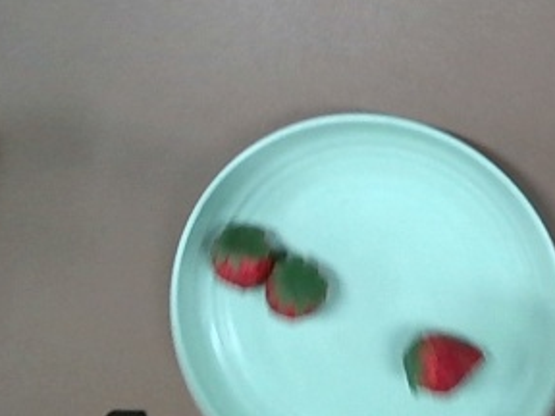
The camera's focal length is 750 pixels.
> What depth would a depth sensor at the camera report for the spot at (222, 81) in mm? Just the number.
404
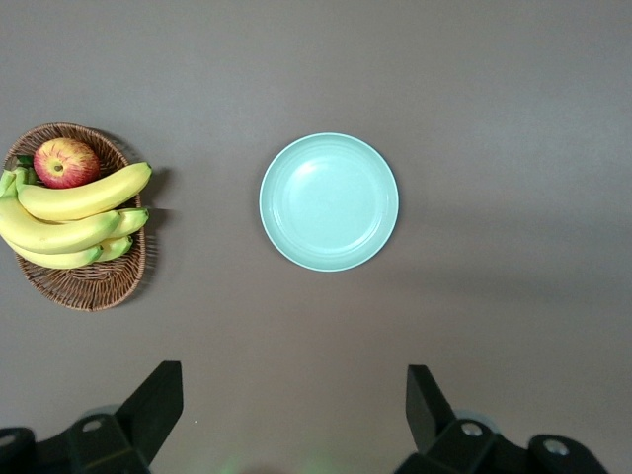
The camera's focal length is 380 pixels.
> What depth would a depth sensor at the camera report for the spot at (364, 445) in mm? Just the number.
658
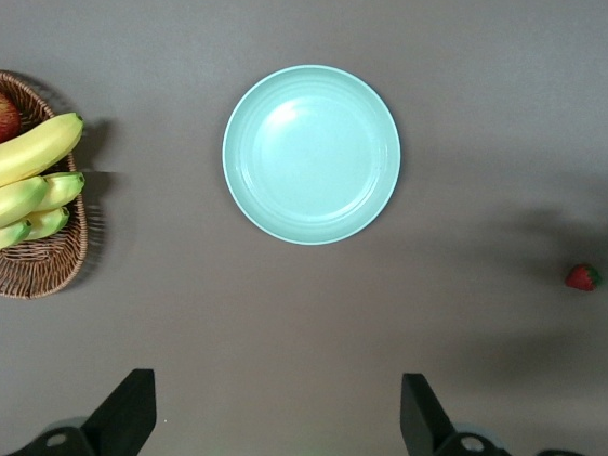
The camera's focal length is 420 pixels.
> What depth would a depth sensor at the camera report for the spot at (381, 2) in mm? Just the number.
452
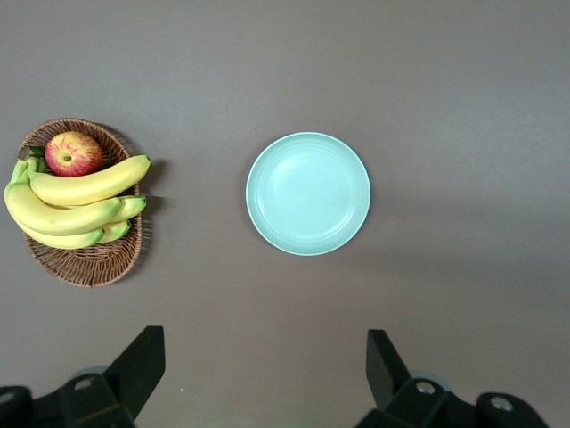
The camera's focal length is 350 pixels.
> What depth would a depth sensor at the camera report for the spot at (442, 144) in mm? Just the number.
561
